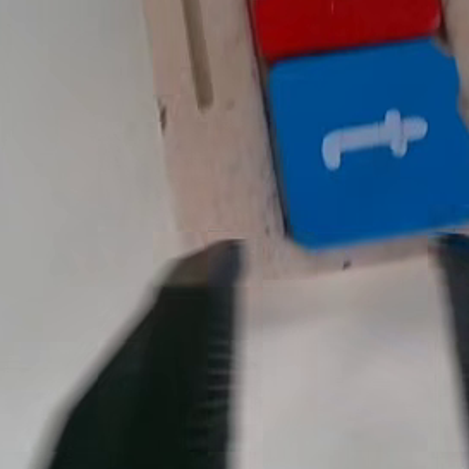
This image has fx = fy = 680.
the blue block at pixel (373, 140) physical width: 3.2cm
